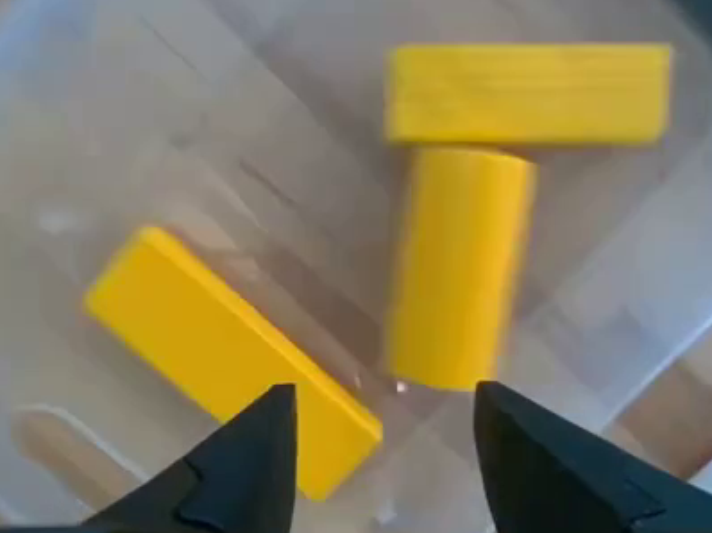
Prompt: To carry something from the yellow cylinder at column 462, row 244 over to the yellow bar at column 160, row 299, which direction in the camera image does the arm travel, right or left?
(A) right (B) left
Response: B

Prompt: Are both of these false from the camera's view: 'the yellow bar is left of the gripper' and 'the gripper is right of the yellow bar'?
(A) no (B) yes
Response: A

